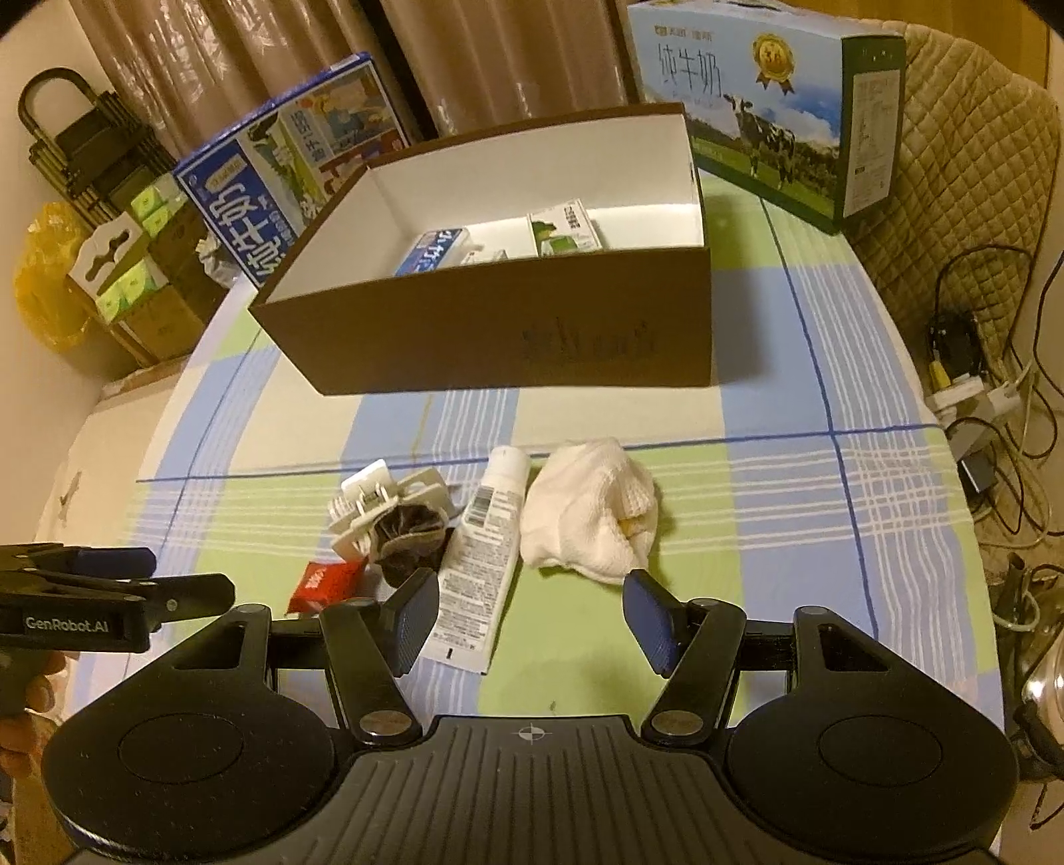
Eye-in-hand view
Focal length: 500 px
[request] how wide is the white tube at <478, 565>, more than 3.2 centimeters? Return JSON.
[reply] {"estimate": true}
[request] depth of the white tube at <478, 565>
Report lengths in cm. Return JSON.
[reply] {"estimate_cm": 29.2}
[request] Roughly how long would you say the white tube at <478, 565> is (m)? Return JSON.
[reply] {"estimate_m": 0.140}
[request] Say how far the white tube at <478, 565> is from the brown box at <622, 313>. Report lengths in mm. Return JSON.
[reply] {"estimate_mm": 174}
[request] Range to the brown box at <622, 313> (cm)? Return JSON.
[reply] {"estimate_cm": 28.7}
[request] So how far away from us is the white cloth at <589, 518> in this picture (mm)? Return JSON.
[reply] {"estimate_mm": 245}
